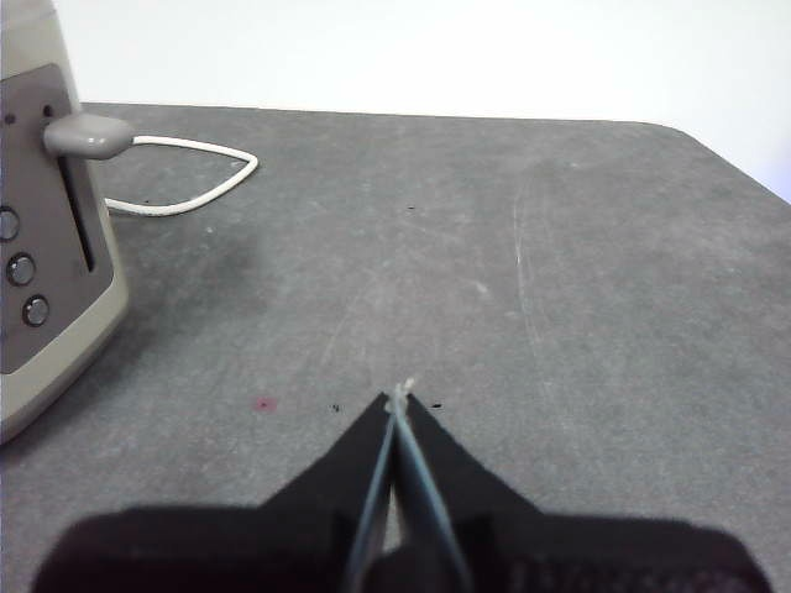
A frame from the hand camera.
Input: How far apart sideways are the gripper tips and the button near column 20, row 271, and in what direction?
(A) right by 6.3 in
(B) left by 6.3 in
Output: B
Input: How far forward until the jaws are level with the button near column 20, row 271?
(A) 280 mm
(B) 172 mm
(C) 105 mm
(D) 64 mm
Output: C
